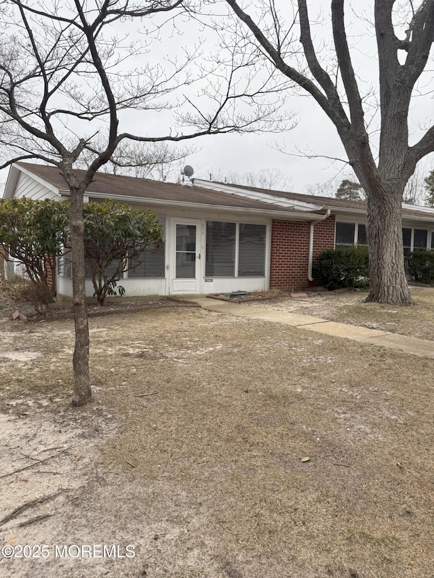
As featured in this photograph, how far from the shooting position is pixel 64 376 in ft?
13.8

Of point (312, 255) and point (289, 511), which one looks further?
point (312, 255)

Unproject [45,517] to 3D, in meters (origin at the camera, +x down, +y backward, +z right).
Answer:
(1.15, -2.06, -0.86)

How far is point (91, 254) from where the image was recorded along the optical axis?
8.02 meters

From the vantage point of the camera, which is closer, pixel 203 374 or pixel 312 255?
pixel 203 374

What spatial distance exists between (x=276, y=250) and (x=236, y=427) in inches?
364

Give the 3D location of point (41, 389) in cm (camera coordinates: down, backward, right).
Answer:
(94, -383, -164)

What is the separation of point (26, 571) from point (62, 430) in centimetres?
134

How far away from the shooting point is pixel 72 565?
5.77ft

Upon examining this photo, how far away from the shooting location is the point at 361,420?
3.24m

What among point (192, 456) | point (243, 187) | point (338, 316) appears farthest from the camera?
point (243, 187)

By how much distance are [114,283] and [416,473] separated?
7.20 meters

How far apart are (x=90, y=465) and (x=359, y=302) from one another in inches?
328

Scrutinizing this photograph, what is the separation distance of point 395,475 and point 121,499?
160 cm

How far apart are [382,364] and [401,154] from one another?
20.8 feet

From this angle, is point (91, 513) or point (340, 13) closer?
point (91, 513)

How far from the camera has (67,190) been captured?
821 centimetres

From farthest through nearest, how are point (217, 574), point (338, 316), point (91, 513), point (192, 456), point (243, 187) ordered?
point (243, 187) > point (338, 316) > point (192, 456) > point (91, 513) > point (217, 574)

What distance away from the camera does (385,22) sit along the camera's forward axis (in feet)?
30.6

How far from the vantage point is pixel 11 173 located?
41.4ft

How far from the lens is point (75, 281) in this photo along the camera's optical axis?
135 inches

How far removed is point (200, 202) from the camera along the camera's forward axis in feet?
32.7

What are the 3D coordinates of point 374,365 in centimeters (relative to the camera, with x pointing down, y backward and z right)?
(89, -475, 182)
